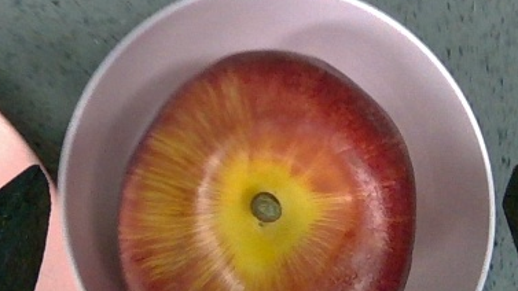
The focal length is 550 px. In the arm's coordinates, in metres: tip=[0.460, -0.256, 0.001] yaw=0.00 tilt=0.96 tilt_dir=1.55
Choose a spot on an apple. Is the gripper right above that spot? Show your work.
Apple: pixel (265, 209)
Where the gripper would land: (260, 210)
Error right in the image ~ 0.001 m
Error up in the image ~ 0.000 m
Image right, in the arm's axes = (cos(yaw), sin(yaw)) = (cos(0.00), sin(0.00)) = (1.000, 0.000)
Image up, in the arm's axes = (-sin(yaw), cos(yaw)) = (0.000, 1.000)
Move = error right * image right + error up * image up = 0.001 * (1.000, 0.000) + 0.000 * (0.000, 1.000) = (0.001, 0.000) m
New position = tip + move = (0.460, -0.256) + (0.001, 0.000) = (0.461, -0.256) m
Length of the move = sqrt(0.001**2 + 0.000**2) = 0.001 m
Lined up (within 0.02 m)? 0.001 < 0.02, so yes
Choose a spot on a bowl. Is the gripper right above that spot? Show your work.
Bowl: pixel (426, 120)
Where the gripper would land: (260, 210)
Error right in the image ~ 0.053 m
Error up in the image ~ 0.033 m
Image right, in the arm's axes = (cos(yaw), sin(yaw)) = (cos(0.00), sin(0.00)) = (1.000, 0.000)
Image up, in the arm's axes = (-sin(yaw), cos(yaw)) = (0.000, 1.000)
Move = error right * image right + error up * image up = 0.053 * (1.000, 0.000) + 0.033 * (0.000, 1.000) = (0.053, 0.033) m
New position = tip + move = (0.460, -0.256) + (0.053, 0.033) = (0.513, -0.223) m
Length of the move = sqrt(0.053**2 + 0.033**2) = 0.062 m
Lined up (within 0.02 m)? 0.062 >= 0.02, so no
